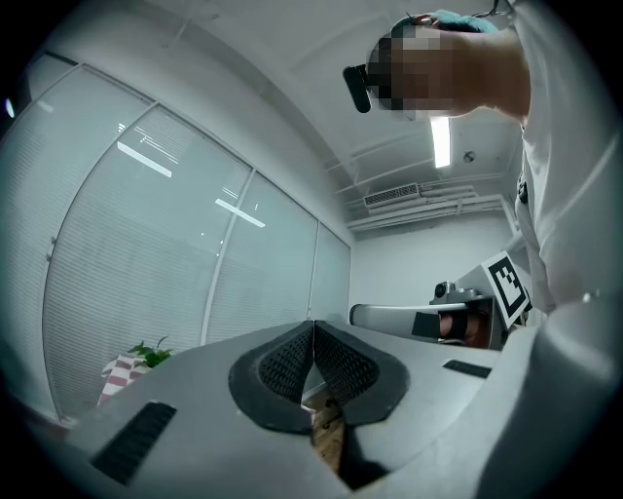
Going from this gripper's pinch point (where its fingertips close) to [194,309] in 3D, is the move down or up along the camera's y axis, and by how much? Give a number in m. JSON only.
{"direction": "down", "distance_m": 0.340}

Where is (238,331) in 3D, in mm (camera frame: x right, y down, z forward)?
(-563, 632, 956)

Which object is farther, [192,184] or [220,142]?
[220,142]

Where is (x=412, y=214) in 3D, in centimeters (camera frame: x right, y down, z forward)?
(161.5, -54.5, 208.0)

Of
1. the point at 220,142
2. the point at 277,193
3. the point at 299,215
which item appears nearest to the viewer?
the point at 220,142

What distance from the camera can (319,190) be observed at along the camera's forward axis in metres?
2.13

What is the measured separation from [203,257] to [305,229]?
1.15 metres

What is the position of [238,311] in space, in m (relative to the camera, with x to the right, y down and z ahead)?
(-0.557, 0.478, 0.997)

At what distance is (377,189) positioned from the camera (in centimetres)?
260.6

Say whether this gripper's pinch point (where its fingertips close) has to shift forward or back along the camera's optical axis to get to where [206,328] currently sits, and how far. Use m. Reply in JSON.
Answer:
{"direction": "forward", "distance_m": 0.667}

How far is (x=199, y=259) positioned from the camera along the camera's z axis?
834mm

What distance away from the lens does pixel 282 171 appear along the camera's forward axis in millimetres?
1553

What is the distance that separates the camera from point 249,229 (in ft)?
3.86

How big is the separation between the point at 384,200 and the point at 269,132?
74.13 inches

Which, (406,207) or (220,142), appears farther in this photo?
(406,207)

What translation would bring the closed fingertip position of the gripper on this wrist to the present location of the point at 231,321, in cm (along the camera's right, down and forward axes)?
(-60.5, 48.2, 82.6)

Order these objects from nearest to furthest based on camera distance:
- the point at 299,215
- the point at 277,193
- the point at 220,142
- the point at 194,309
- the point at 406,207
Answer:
the point at 194,309, the point at 220,142, the point at 277,193, the point at 299,215, the point at 406,207

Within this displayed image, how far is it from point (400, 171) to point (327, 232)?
5.498 ft

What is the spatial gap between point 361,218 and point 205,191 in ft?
8.74

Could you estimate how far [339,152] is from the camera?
6.450 feet

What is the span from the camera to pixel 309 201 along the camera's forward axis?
187.8cm

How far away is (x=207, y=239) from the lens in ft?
2.94

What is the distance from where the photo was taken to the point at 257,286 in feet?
3.82

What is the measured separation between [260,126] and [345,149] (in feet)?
4.03

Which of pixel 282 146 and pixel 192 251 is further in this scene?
pixel 282 146

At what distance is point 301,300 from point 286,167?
5.111 ft

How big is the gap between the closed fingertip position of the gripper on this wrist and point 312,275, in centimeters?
166.9
